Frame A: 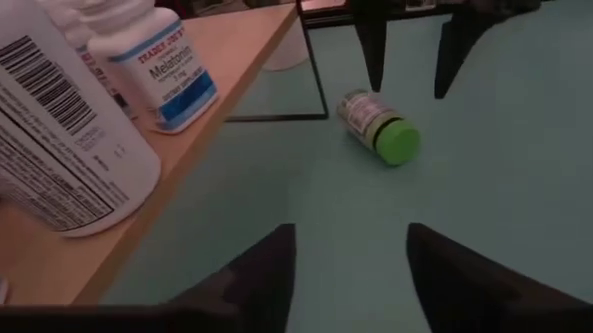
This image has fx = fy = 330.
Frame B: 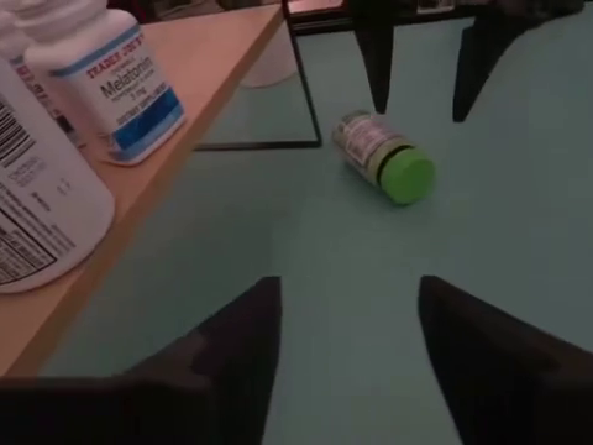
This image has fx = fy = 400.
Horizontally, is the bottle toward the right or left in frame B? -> left
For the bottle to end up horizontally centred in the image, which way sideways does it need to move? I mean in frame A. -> right
